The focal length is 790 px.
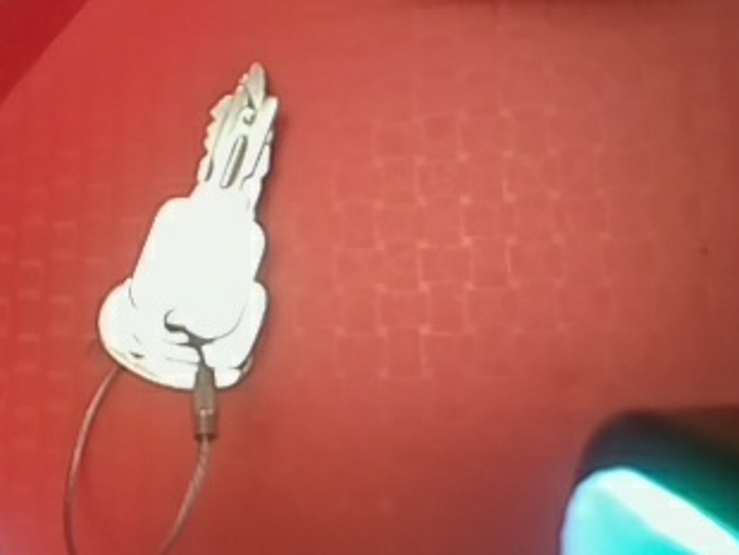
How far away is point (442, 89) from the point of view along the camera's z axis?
0.508ft

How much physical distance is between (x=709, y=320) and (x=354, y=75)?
0.264ft

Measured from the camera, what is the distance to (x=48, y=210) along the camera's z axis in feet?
0.540

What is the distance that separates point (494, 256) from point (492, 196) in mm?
11

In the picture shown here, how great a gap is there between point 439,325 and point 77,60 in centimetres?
9.8

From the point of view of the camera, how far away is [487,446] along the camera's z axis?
0.148m

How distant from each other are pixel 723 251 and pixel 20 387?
0.141 meters

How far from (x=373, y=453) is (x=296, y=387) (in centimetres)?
1.9

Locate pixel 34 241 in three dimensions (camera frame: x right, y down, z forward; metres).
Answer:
(-0.073, -0.008, 0.165)

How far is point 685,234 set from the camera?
0.146 metres

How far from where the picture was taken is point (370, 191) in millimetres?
155

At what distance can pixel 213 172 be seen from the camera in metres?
0.154

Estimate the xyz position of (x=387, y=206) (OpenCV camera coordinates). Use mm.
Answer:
(4, -14, 154)

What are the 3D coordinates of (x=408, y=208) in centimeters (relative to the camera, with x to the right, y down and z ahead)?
(0.8, -1.3, 15.4)

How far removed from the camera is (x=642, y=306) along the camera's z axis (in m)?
0.146

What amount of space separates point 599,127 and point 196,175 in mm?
79

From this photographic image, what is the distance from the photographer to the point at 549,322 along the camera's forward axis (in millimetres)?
148

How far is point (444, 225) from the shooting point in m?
0.152
